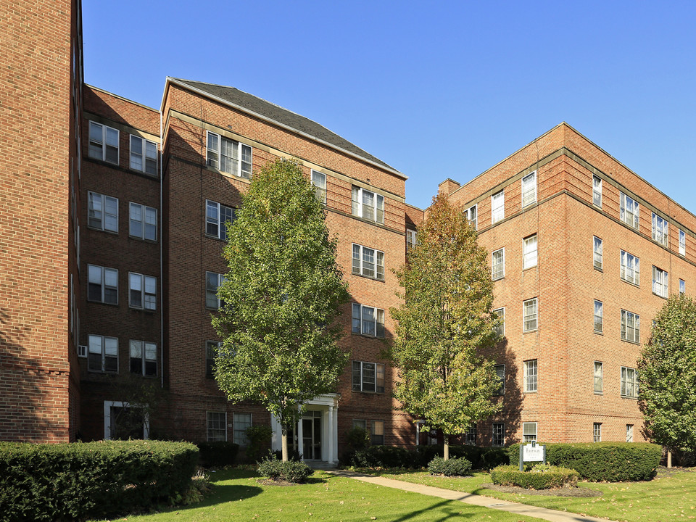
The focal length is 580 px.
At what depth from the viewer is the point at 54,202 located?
1403 cm

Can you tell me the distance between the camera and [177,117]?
26.0 metres

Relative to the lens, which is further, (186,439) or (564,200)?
(564,200)

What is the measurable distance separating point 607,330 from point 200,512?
23.7 metres

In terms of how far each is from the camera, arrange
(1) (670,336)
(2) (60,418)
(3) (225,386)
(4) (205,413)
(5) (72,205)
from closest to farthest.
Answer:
(2) (60,418) → (5) (72,205) → (3) (225,386) → (4) (205,413) → (1) (670,336)

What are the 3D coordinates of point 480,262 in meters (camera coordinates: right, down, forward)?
(5.98, 0.05, 26.20)

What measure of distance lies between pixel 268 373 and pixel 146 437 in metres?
6.91

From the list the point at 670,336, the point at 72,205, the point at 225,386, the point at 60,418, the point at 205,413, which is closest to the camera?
the point at 60,418

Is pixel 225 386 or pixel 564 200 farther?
pixel 564 200

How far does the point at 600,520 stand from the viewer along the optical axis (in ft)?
44.5

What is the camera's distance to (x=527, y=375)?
29.1 m

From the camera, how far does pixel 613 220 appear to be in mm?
31094

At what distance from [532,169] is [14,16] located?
24.3 metres

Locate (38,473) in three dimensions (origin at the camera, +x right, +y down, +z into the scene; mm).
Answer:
(-5657, 3894, 10683)

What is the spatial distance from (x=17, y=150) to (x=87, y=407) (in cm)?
1264

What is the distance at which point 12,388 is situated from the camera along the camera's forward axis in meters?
12.6

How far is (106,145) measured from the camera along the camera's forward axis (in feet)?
85.2

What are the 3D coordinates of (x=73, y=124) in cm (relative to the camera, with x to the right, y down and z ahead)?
(-828, -412, 1761)

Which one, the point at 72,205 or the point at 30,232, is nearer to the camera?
the point at 30,232

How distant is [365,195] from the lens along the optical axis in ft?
109

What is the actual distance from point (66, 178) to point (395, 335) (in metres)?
21.6

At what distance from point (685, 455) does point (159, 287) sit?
27.9 metres

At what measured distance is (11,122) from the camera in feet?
44.9
